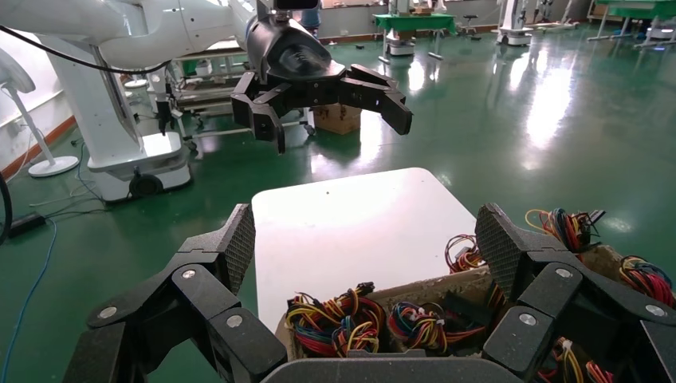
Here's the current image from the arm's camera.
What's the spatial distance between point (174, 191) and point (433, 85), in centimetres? Best guess: 325.7 centimetres.
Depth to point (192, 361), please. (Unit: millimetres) Somewhere near 1327 millimetres.
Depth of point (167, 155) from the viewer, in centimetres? It's roughly 226.7 centimetres from the lens.
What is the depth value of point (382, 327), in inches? It's 14.0 inches away.
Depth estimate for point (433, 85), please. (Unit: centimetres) Its depth is about 428.2 centimetres.
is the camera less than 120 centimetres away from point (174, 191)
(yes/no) No.
